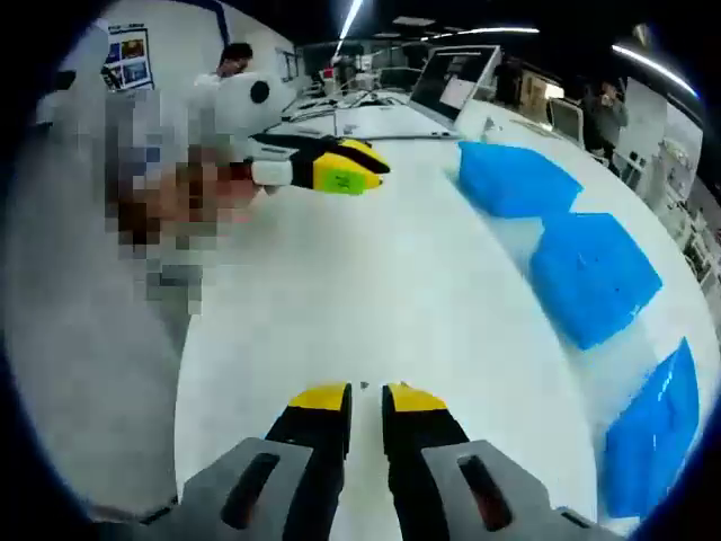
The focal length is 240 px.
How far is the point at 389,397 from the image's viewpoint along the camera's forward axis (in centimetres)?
9.5

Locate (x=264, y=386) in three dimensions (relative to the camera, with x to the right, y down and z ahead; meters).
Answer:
(-0.071, 0.078, 0.140)

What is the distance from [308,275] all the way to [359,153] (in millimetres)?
114

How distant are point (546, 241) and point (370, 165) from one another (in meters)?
0.174

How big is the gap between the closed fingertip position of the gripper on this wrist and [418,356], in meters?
0.033

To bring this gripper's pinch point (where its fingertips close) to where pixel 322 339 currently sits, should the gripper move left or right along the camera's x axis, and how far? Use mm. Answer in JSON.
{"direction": "left", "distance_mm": 43}

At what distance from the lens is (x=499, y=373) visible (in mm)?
136

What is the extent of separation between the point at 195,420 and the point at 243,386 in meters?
0.055

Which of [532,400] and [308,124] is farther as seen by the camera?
[308,124]

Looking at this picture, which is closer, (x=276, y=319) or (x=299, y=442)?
(x=299, y=442)

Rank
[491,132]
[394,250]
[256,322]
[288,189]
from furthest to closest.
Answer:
1. [491,132]
2. [288,189]
3. [394,250]
4. [256,322]

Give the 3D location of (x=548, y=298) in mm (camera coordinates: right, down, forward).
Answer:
(167, 24, 172)

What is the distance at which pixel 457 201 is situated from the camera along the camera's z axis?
10.65 inches

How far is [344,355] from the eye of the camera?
0.154 m

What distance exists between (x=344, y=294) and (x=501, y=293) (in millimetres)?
134

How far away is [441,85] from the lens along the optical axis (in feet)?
1.486

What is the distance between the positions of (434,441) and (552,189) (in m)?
0.313

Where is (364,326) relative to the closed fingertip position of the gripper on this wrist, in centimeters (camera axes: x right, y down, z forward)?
(-1.3, -1.7, 4.1)

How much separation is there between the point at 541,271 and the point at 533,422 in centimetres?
13.8

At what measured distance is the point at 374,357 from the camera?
15.2cm

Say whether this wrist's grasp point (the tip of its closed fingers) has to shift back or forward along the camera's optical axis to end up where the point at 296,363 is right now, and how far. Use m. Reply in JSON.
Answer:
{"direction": "forward", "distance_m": 0.024}

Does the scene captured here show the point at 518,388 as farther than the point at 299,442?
Yes

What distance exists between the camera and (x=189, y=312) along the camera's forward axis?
18.0 centimetres

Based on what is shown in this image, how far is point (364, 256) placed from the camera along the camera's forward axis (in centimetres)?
21.4

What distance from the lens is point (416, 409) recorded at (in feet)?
0.268

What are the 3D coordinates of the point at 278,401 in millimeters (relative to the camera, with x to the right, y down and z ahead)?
(-58, 85, 133)

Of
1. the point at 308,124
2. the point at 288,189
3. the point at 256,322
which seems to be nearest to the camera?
the point at 256,322
